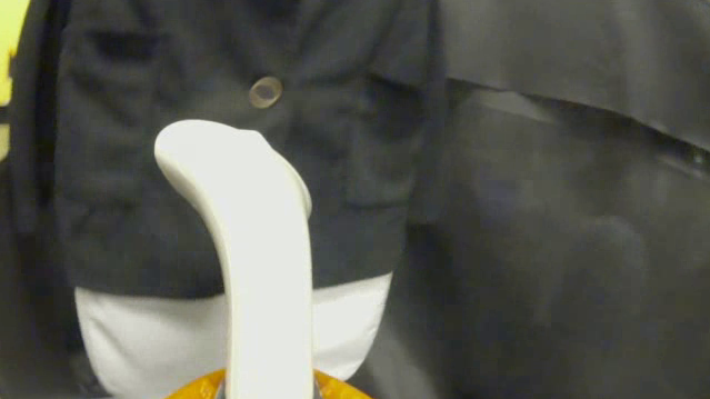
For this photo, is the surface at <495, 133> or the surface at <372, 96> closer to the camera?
the surface at <372, 96>
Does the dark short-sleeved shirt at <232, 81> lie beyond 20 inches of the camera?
nope
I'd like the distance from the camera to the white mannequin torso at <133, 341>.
10.4 inches
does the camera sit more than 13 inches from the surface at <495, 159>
yep
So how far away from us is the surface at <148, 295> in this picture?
10.3 inches
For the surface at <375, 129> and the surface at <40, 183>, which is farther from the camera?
the surface at <375, 129>
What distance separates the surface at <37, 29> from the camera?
6.6 inches
